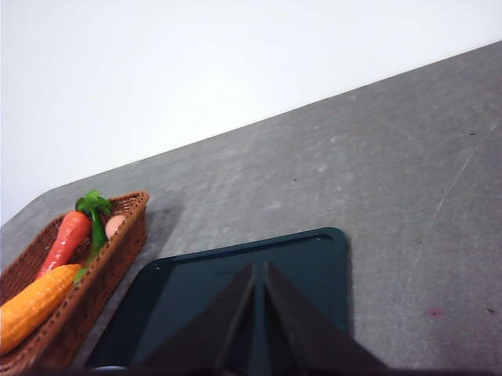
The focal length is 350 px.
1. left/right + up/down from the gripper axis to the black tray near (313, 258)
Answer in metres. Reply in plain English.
To center the black tray near (313, 258) on the tool axis, the gripper moves 0.056 metres to the right and 0.124 metres down.
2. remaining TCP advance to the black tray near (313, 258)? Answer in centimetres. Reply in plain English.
Along where the gripper points, the separation between its tips and the black tray near (313, 258) is 20.0 centimetres.
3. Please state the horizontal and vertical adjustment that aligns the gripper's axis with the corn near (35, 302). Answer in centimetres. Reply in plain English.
The alignment correction needed for the corn near (35, 302) in the gripper's own frame is 26.9 centimetres to the left and 21.4 centimetres down.
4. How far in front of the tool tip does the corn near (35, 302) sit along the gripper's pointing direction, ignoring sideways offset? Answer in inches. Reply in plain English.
The forward offset of the corn near (35, 302) from the gripper's fingertips along the gripper's axis is 9.7 inches.
